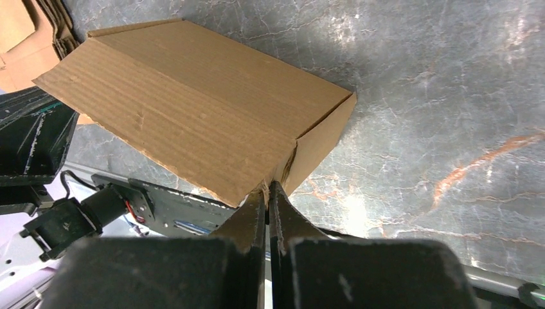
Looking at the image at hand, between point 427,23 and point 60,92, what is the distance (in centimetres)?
22.9

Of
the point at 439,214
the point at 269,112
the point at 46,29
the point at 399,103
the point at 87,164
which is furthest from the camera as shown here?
the point at 87,164

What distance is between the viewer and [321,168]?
0.836ft

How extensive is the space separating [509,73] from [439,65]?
0.113 ft

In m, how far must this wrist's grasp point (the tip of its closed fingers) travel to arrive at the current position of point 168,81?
0.090

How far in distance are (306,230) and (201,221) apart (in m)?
0.368

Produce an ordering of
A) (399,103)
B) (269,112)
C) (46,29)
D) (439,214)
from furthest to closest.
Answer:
(46,29) > (439,214) > (399,103) > (269,112)

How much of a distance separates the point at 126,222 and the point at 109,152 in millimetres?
189

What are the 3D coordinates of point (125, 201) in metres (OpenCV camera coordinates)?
(-0.276, 0.088, 0.525)

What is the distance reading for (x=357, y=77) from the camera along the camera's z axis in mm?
199

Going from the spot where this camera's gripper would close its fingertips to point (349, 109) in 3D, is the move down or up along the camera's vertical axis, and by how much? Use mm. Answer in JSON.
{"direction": "up", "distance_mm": 50}

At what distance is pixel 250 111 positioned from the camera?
6.19 inches

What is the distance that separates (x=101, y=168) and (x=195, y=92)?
497mm

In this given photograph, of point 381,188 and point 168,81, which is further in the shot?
point 381,188

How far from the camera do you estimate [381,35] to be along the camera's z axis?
0.585 ft

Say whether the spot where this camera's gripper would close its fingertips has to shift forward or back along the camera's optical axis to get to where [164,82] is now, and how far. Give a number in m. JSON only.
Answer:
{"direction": "forward", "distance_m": 0.020}

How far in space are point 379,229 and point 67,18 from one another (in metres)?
0.456

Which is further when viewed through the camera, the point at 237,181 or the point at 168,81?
the point at 168,81

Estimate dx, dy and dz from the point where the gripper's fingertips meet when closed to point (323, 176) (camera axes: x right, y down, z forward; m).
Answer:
(0.050, 0.002, 0.107)

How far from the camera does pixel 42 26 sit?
38.4 cm

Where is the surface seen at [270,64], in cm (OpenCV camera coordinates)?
(-0.1, -6.9, 21.3)

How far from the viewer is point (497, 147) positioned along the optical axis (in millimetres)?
172

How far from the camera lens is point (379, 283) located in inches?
1.20

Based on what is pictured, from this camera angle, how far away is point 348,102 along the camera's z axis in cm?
19.5

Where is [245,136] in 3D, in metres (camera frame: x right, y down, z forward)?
(-0.013, -0.010, 0.145)

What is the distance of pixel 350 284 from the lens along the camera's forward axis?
0.030 meters

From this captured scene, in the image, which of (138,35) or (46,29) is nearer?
(138,35)
